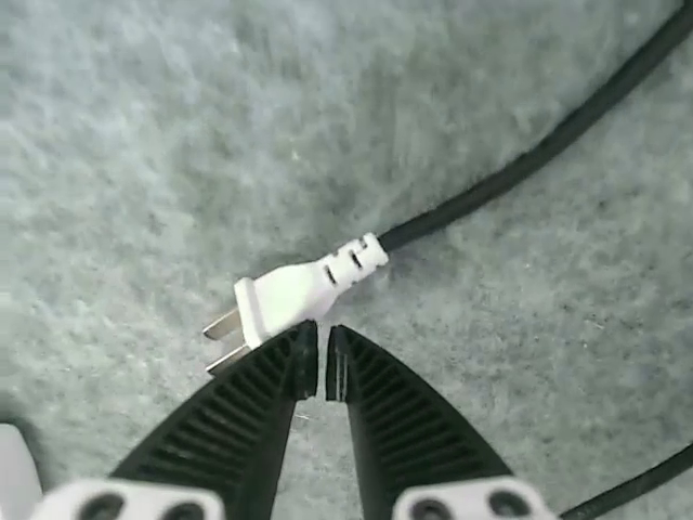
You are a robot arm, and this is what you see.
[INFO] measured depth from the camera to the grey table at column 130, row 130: 4.7 in
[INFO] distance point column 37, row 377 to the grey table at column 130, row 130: 3.4 in
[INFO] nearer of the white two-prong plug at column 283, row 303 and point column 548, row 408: the white two-prong plug at column 283, row 303
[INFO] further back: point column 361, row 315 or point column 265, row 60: point column 361, row 315
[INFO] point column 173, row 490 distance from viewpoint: 3.0 in
